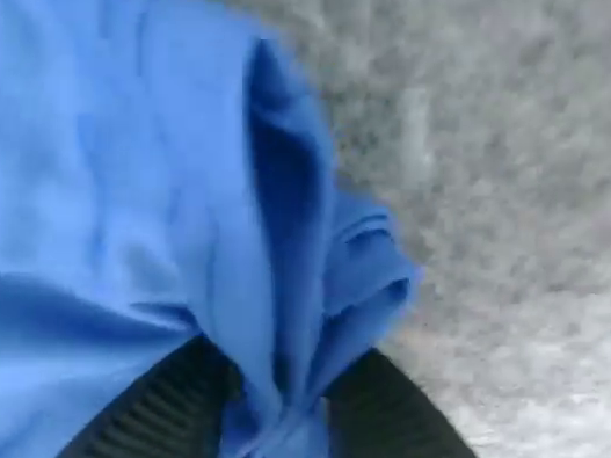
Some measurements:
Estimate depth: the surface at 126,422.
Roughly 3.6 inches.
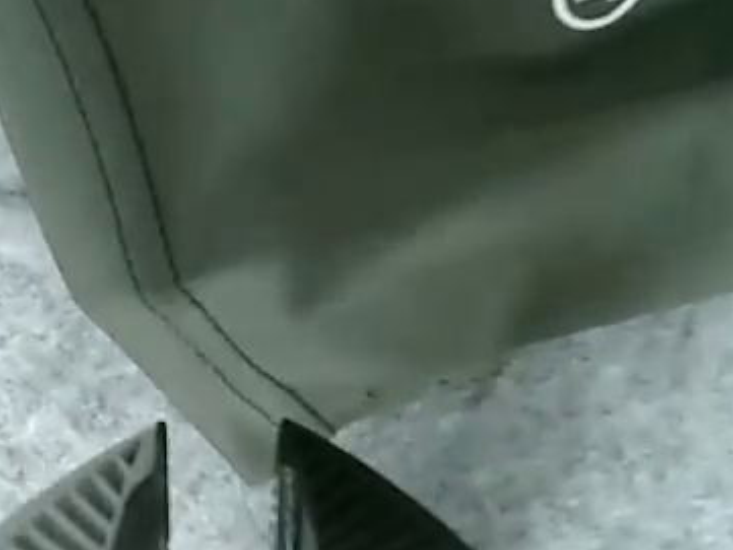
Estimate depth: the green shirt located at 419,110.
Roughly 5.3 inches.
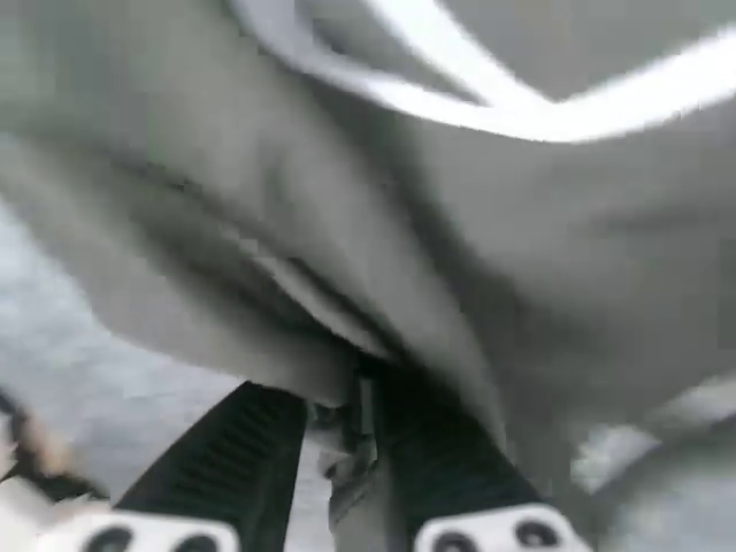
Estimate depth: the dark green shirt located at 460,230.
Roughly 4.5 inches.
